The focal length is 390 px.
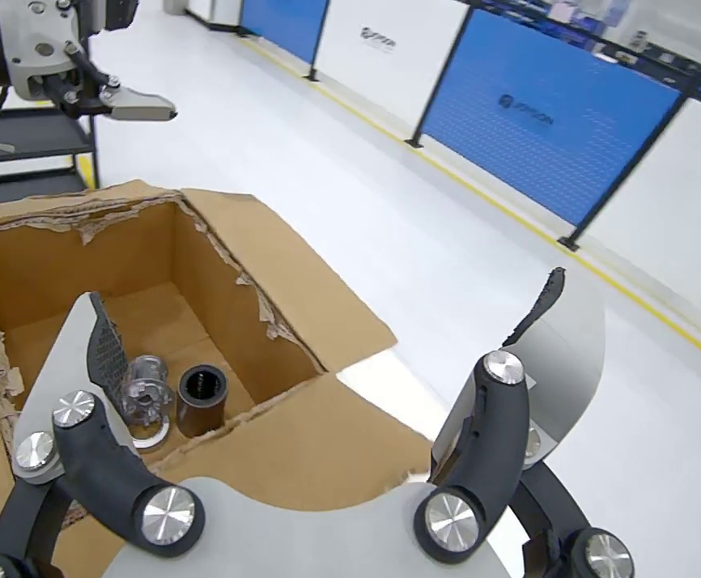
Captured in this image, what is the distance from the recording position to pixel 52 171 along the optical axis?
152.1cm

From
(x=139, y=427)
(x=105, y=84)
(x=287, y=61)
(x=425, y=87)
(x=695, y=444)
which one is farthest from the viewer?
(x=287, y=61)

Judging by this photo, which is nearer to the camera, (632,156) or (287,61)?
(632,156)

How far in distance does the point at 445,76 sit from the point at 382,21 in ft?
2.574

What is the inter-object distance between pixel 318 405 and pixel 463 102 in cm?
311.2

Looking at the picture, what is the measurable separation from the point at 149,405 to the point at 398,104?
3.401m

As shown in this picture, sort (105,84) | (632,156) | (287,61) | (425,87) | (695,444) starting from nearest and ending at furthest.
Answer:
(105,84) → (695,444) → (632,156) → (425,87) → (287,61)

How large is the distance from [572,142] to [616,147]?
0.856 ft

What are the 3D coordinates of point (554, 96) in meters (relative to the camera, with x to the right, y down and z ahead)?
(1.344, -1.262, 2.479)

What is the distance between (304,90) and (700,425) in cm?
344.3

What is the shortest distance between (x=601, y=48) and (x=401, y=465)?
2.966m

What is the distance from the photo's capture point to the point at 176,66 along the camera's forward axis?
9.170ft

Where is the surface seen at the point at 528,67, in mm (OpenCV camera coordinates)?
(1198, -1487, 2508)

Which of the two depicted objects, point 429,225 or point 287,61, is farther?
point 287,61

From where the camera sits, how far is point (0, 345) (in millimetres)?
287

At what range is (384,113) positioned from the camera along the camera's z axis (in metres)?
3.432

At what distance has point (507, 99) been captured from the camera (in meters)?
2.681

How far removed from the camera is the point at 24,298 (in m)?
0.411

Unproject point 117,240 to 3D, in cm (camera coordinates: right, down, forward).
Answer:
(-27.8, -5.5, 43.9)

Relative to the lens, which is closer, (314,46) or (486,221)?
(486,221)

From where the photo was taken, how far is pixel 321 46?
3.563 m

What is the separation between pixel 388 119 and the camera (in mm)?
3366

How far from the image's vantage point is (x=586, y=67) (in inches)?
90.32
